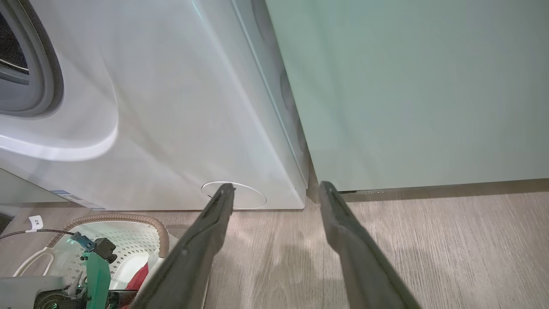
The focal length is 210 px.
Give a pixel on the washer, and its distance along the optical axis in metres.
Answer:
[171, 107], 0.200 metres

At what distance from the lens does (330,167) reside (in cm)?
26.1

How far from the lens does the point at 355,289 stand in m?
0.064

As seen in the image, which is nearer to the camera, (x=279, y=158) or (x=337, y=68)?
(x=337, y=68)

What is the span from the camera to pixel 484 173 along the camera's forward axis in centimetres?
24.0

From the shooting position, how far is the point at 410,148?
217 millimetres

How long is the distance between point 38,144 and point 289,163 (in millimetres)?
410

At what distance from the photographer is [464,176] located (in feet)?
0.818

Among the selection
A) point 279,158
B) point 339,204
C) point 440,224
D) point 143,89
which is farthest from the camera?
point 440,224

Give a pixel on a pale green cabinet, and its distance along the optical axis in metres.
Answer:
(407, 86), 0.159 metres

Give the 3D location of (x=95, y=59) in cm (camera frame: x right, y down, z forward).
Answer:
(-16.2, -8.7, 18.3)

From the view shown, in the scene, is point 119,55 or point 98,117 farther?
point 98,117

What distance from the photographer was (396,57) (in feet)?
0.468

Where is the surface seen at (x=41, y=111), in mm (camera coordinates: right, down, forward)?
(-310, -58, 264)

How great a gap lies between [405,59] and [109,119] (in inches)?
12.54

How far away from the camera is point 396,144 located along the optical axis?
0.702ft

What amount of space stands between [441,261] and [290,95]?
1.042ft

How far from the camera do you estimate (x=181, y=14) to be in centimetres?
13.0
